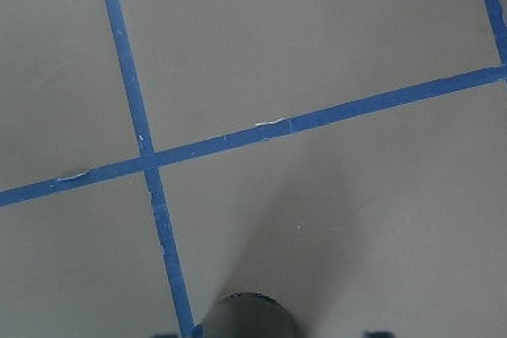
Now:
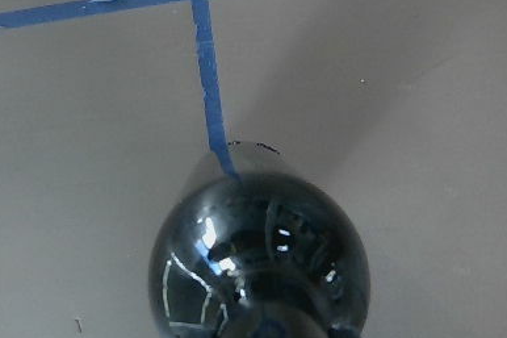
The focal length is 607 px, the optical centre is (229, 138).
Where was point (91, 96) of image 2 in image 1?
[64, 263]
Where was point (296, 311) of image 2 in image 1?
moved
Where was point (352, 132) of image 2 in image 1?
[295, 273]
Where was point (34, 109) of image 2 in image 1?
[15, 279]
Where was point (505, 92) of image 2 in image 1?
[421, 226]
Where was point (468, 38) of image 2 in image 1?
[383, 183]
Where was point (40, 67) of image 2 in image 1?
[17, 241]
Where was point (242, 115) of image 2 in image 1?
[198, 267]
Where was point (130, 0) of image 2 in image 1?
[91, 176]
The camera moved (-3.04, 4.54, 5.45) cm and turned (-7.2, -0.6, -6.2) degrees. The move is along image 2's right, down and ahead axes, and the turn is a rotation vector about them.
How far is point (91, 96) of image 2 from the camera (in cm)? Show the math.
Match in image 1: (64, 263)
Lens distortion: small
Without the rotation = (64, 263) rotated by (7.2, 0.6, 6.2) degrees = (65, 167)
Shift in y = 167 - 96 = 71 px
Pixels from centre = 167 - 138 = 29 px
Depth = (focal length * move down - pixels from centre * move ahead) / shift = (607 * 4.54 - 29 * 5.45) / 71 = (2755.78 - 158.05) / 71 = 2597.73 / 71 = 36.6 cm
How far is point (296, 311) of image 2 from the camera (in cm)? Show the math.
Match in image 1: it moved, so can't triangulate
Depth by eye ≈ 14.8 cm
